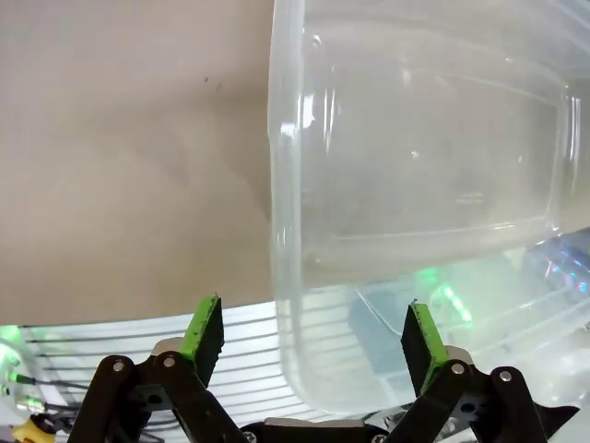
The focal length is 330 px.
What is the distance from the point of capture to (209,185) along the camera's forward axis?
20.1 centimetres

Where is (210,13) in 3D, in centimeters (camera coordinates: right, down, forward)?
(-4.7, -11.9, 15.7)

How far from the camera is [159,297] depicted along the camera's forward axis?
22.6 centimetres

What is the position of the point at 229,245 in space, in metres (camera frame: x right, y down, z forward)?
(-0.044, 0.013, 0.221)

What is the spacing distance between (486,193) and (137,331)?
0.444 metres

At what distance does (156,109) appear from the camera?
0.174 meters

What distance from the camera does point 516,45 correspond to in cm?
20.0

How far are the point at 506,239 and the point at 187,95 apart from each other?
302 mm

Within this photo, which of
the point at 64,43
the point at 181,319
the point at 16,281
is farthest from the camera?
the point at 181,319

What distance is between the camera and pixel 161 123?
17.8cm

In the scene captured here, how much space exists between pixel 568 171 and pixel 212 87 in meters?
0.355

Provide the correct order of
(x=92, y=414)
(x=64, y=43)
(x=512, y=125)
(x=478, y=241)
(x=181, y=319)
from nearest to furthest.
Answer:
1. (x=92, y=414)
2. (x=64, y=43)
3. (x=512, y=125)
4. (x=478, y=241)
5. (x=181, y=319)

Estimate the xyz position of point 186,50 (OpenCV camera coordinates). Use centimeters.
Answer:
(-6.1, -9.9, 16.3)

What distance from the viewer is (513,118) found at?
227 mm

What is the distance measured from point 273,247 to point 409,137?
0.121m

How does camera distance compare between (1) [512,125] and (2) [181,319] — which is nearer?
(1) [512,125]

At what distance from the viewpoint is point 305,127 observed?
19.8 centimetres

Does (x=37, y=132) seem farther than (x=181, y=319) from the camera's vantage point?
No

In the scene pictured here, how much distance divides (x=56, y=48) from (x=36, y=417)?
0.634 metres

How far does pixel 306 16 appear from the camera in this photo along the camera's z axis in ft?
0.552

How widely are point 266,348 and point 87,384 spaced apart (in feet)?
1.007

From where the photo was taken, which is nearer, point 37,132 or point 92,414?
point 92,414

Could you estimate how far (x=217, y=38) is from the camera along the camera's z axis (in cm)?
16.4
